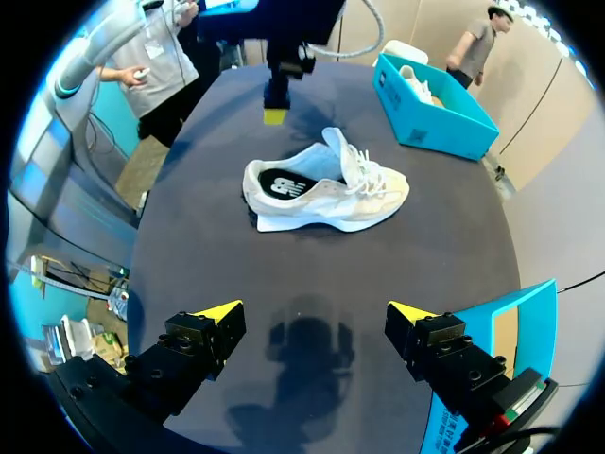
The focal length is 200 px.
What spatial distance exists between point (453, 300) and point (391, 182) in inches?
10.06

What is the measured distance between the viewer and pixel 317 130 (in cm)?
44.6

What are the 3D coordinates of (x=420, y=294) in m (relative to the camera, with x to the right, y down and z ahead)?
(0.185, 0.110, 0.309)

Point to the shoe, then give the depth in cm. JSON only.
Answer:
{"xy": [326, 194], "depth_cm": 26.6}

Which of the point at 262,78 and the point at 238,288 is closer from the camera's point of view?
the point at 238,288

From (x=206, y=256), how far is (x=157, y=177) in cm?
30.5

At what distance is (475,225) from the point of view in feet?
1.190

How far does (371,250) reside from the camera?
1.107 ft

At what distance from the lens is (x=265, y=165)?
286mm

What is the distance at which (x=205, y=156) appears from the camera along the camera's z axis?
0.416 meters

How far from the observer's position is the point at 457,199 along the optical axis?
1.268ft

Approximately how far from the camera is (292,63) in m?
0.106

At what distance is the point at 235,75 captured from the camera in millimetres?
607

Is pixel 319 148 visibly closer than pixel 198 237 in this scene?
Yes

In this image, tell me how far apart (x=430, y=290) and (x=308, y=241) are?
9.51 inches

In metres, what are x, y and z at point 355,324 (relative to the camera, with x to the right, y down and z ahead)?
(0.063, 0.148, 0.291)

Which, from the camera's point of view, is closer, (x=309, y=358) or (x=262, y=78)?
(x=309, y=358)

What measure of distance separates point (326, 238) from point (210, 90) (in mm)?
761
